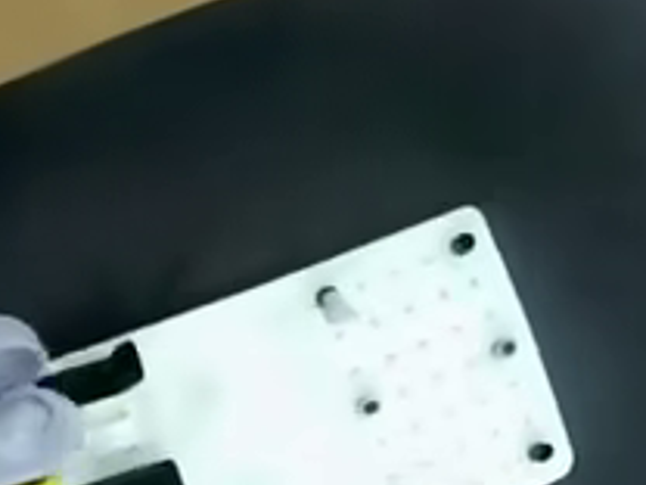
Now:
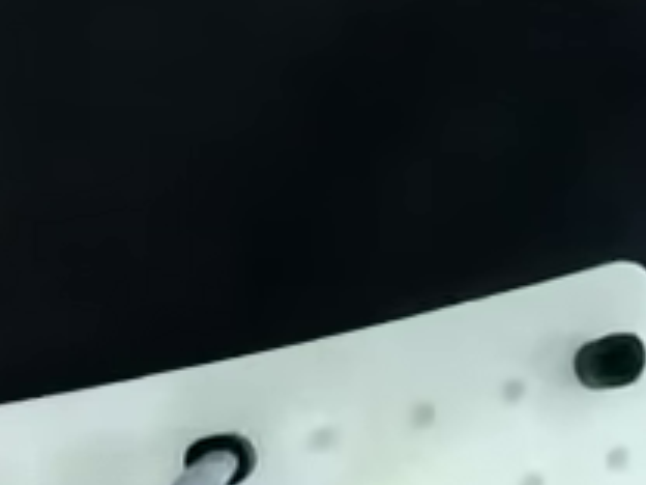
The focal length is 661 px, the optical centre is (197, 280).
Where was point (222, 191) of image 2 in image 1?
[303, 199]
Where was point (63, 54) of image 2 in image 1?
[216, 142]
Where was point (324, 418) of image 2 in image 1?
[361, 280]
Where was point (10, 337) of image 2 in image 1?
[222, 271]
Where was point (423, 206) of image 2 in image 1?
[384, 197]
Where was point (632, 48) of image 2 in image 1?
[467, 116]
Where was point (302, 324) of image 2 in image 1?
[345, 248]
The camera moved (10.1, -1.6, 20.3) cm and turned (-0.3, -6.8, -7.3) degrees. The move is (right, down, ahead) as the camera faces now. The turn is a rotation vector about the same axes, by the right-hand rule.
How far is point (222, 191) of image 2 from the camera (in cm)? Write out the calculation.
In image 1: (303, 199)
Lens distortion: small
With the camera's turn undone = (303, 199) rotated by (0.3, 6.8, 7.3) degrees = (395, 213)
Shift in x = 395 - 222 = 173 px
Pixels from centre = 395 - 197 = 198 px
Depth = (focal length * move right - pixels from centre * move ahead) / shift = (661 * 10.1 - 198 * 20.3) / 173 = (6676.1 - 4019.4) / 173 = 2656.7 / 173 = 15.4 cm
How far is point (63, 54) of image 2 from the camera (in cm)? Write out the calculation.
In image 1: (216, 142)
Lens distortion: too large to triangulate
Depth by eye: about 16.8 cm
